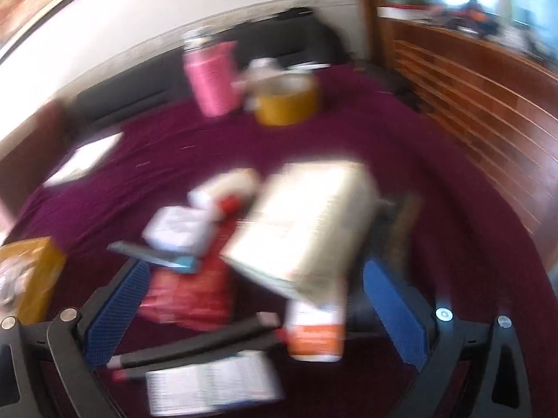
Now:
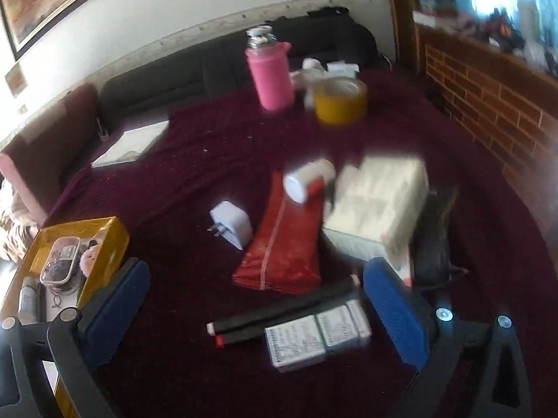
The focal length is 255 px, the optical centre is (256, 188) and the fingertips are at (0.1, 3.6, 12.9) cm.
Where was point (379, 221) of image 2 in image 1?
[286, 252]
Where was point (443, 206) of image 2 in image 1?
[394, 218]
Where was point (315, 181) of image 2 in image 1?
[228, 196]
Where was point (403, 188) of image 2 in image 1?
[327, 203]
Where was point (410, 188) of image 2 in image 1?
[339, 203]
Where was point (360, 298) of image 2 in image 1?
[266, 345]
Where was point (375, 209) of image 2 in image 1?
[281, 235]
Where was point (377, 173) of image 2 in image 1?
[296, 185]
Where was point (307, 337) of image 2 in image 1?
[192, 389]
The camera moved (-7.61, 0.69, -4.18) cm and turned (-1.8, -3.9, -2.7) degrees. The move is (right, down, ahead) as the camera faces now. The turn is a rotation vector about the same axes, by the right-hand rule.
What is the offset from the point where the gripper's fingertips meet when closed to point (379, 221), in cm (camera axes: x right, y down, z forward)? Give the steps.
Same point in image 1: (286, 252)
Lens distortion: too large to triangulate
Estimated depth ~ 20.0 cm
Right of the camera ~ 10.6 cm
Down from the camera ~ 2.8 cm
From the fingertips = (right, down, depth) - fingertips = (10.6, 2.8, 20.0) - (0.1, 3.6, 12.9) = (10.5, -0.8, 7.1) cm
Is that point where the fingertips would close? no
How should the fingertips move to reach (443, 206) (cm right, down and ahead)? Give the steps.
Same point in image 1: (394, 218)
Lens distortion: too large to triangulate
Estimated depth ~ 22.3 cm
Right of the camera ~ 20.6 cm
Down from the camera ~ 1.9 cm
From the fingertips = (right, down, depth) - fingertips = (20.6, 1.9, 22.3) - (0.1, 3.6, 12.9) = (20.5, -1.7, 9.4) cm
Is that point where the fingertips would close? no
